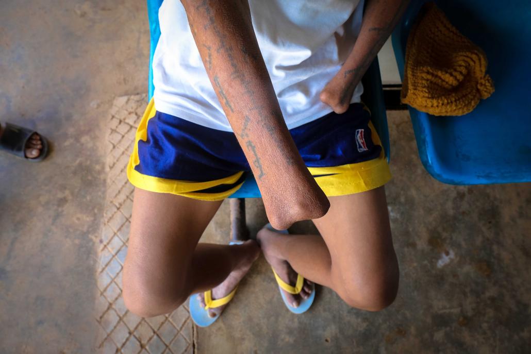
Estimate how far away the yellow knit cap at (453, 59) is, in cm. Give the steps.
Edge pixels: (434, 3), (435, 116)
Physical span ~ 25.0 cm
Span in the image = sqrt((435 - 434)**2 + (116 - 3)**2) = 113 px
Focal length ~ 360 px
Distance = focal length * physical span / span in the image = 360 * 25.0 / 113 = 79.6 cm
